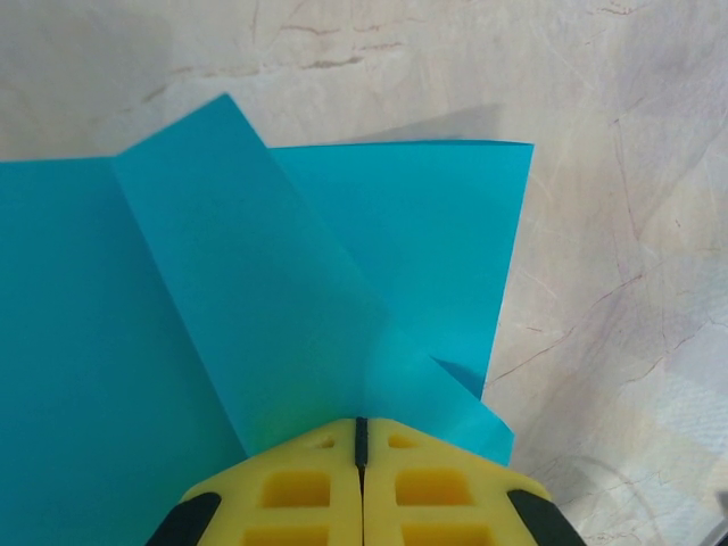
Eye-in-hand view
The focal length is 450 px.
the surface at <570, 471> ↔ the surface at <299, 105> distance	16cm
camera-to-surface at <350, 299> distance	8cm
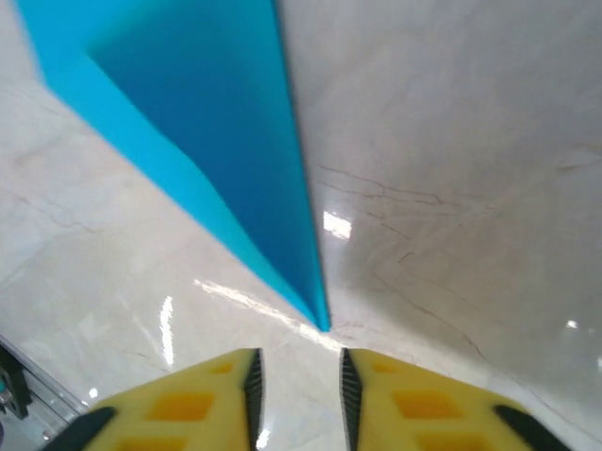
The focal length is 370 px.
the surface at <517, 209> ↔ the surface at <168, 360> distance	16cm
camera-to-surface at <168, 360> distance	17cm
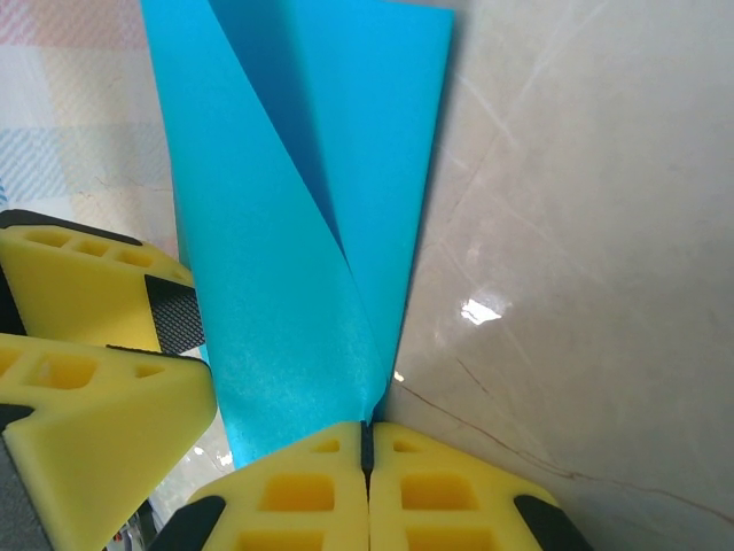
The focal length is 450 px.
the surface at <354, 476> ↔ the surface at <38, 340> distance	7cm
camera-to-surface at <150, 441> distance	9cm
